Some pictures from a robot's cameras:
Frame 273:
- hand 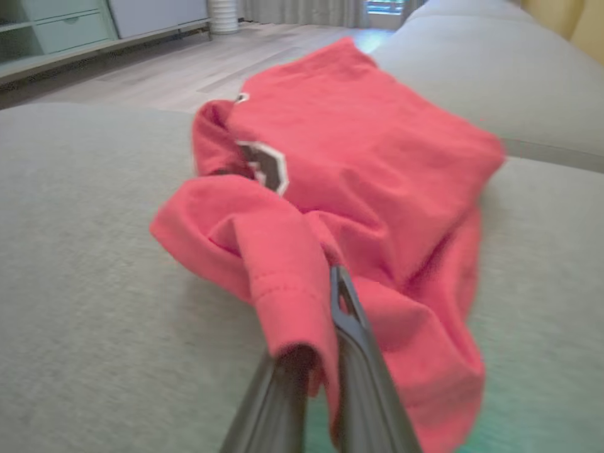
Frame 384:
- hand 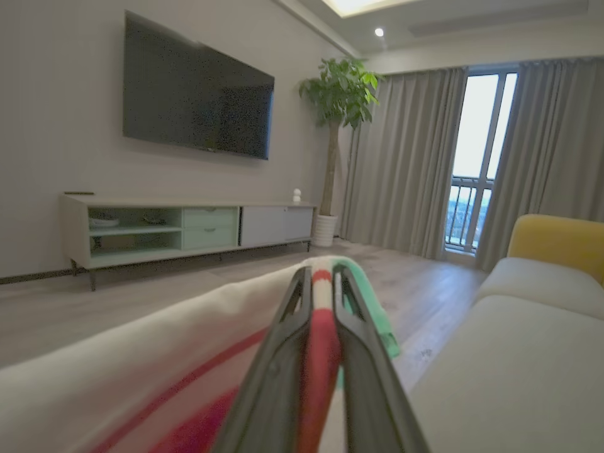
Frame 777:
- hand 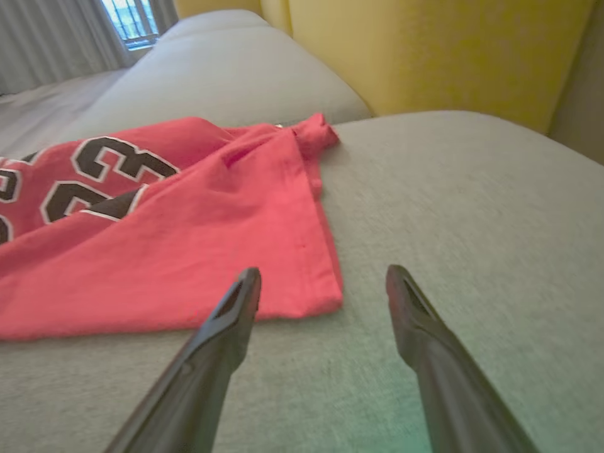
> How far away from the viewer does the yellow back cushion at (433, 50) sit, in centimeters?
44.1 centimeters
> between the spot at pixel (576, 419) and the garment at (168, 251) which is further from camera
the garment at (168, 251)
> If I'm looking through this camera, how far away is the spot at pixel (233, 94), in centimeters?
55.2 centimeters
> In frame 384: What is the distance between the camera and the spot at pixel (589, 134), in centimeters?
250.9 centimeters
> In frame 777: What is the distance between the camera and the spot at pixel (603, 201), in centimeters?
20.4 centimeters
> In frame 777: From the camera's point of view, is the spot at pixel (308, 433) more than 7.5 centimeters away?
yes
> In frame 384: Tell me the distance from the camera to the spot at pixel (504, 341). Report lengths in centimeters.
77.2 centimeters
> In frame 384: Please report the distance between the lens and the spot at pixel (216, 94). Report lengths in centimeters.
239.3 centimeters
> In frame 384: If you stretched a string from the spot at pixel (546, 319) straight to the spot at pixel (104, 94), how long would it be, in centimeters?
246.7 centimeters
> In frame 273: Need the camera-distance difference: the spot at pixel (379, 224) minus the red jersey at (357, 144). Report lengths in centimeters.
-2.8 centimeters
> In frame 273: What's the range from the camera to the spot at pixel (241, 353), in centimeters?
12.5 centimeters
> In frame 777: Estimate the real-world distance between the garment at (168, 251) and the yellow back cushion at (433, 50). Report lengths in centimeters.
44.9 centimeters
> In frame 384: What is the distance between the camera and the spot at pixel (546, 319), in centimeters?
95.0 centimeters
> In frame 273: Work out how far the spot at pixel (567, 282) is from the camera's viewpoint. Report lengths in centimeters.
14.5 centimeters
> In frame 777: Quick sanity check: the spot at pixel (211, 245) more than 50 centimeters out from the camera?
no
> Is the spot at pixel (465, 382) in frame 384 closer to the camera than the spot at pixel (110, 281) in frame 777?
no
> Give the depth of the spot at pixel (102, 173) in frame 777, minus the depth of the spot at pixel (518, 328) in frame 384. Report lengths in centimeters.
-60.4 centimeters
